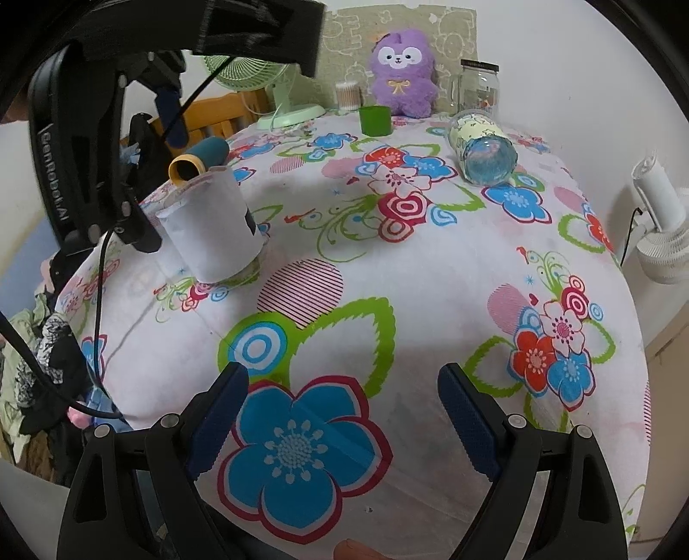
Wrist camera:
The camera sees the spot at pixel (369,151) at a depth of 321 millimetres.
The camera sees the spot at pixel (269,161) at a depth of 346 millimetres.
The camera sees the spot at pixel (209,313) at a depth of 174 millimetres.
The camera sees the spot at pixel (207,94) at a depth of 597 millimetres.
